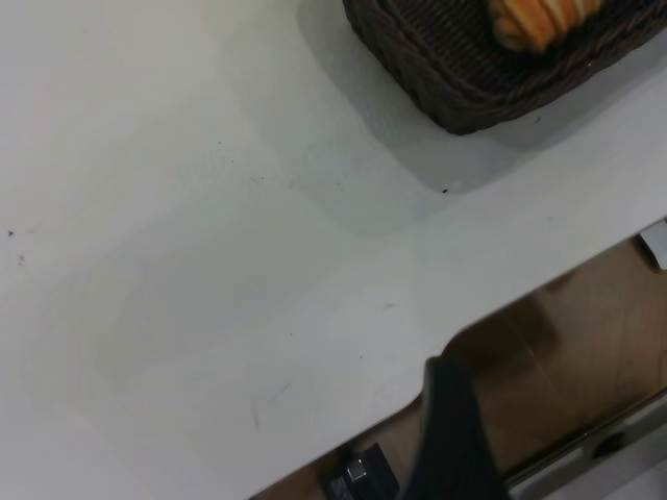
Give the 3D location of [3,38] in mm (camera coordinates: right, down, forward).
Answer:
(-253, -166, 484)

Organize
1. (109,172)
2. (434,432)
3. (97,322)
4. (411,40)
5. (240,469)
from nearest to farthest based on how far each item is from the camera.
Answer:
(434,432) → (411,40) → (240,469) → (97,322) → (109,172)

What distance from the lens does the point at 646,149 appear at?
1.482 ft

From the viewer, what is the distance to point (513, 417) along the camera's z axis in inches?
46.91

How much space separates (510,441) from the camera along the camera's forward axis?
3.878 feet

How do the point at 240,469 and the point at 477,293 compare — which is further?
the point at 477,293

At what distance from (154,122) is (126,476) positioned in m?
0.24

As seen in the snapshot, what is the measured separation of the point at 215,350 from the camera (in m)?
0.42

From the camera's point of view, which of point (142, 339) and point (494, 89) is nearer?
point (142, 339)

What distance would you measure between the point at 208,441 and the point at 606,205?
0.31m

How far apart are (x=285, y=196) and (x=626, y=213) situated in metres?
0.23

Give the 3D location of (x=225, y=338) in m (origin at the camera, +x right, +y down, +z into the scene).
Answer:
(-0.075, 0.053, 0.419)

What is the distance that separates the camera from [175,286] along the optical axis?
16.87 inches

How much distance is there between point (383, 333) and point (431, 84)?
160 mm

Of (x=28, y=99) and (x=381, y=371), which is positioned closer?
(x=381, y=371)

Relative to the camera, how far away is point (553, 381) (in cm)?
120.9

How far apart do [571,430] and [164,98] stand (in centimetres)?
100.8

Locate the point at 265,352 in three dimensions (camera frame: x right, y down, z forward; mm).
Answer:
(-49, 62, 415)

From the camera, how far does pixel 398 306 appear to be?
0.42 metres

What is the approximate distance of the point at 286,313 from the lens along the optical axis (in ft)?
1.39

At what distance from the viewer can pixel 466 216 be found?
440mm

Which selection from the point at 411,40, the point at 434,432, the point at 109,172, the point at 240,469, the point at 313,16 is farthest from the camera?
the point at 313,16

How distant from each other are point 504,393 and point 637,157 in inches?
32.53
